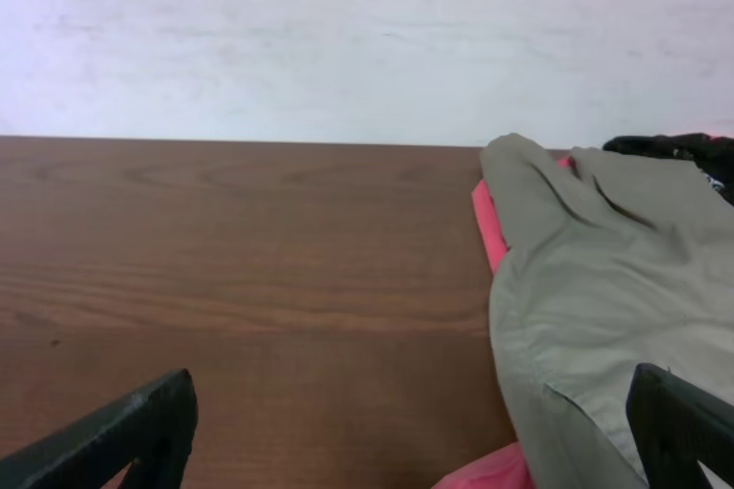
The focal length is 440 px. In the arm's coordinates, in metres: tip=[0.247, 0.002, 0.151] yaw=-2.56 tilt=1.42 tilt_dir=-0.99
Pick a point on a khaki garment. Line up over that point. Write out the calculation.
Khaki garment: pixel (646, 277)
Going straight down, the gripper lands: below the picture
Gap right in the picture ≈ 0.179 m
Gap up in the picture ≈ 0.204 m
Picture right, in the arm's axes = (cos(yaw), sin(yaw)) = (cos(-2.56), sin(-2.56)) = (-0.836, -0.549)
Picture up, in the arm's axes = (-sin(yaw), cos(yaw)) = (0.549, -0.836)
Move = gap right · picture right + gap up · picture up = 0.179 · (-0.836, -0.549) + 0.204 · (0.549, -0.836) = (-0.038, -0.269) m
Target = tip + move = (0.247, 0.002) + (-0.038, -0.269) = (0.209, -0.267) m
Length of the move = √((-0.038)² + (-0.269)²) = 0.272 m
Lined up before moving (within 0.02 m)? 0.272 ≥ 0.02, so no
